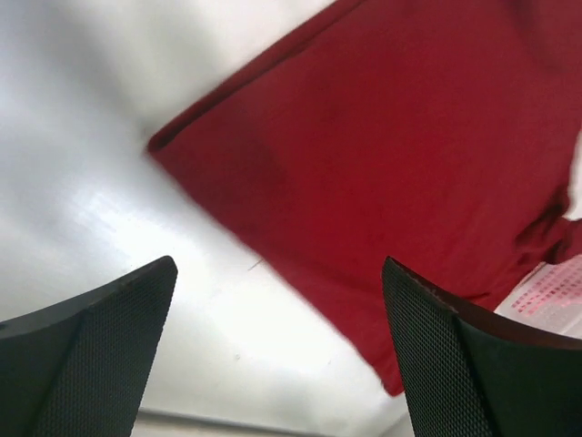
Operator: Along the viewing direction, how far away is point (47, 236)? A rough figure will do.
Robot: 18 cm.
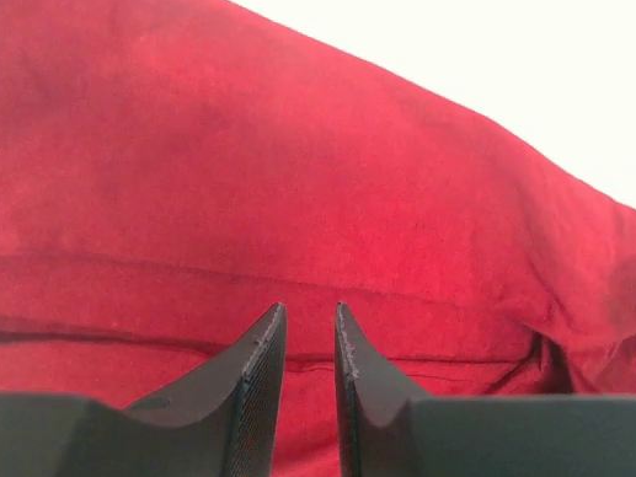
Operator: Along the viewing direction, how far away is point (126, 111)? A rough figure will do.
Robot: 21 cm.
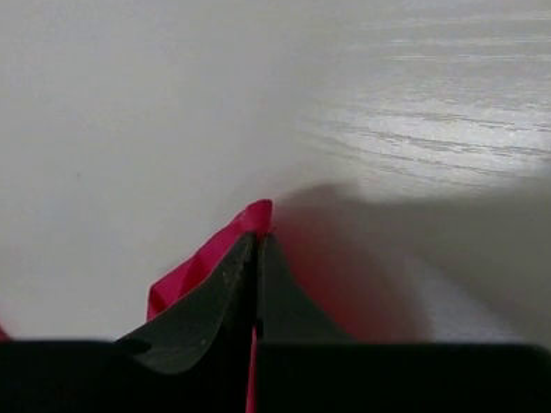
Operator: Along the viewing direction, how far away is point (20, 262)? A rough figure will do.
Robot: 32 cm.
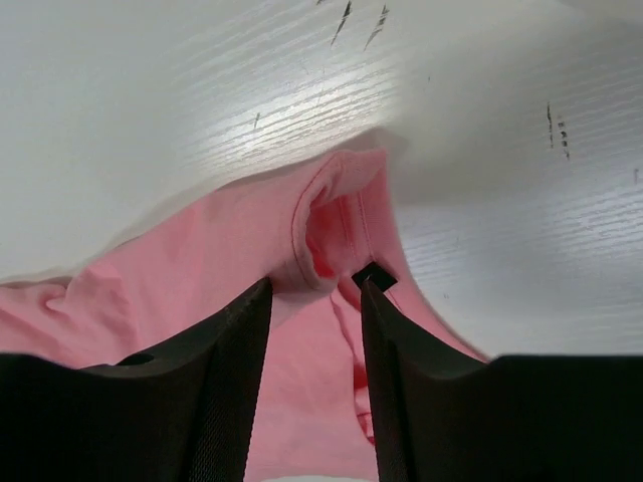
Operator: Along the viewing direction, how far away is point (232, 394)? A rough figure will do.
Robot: 8 cm.
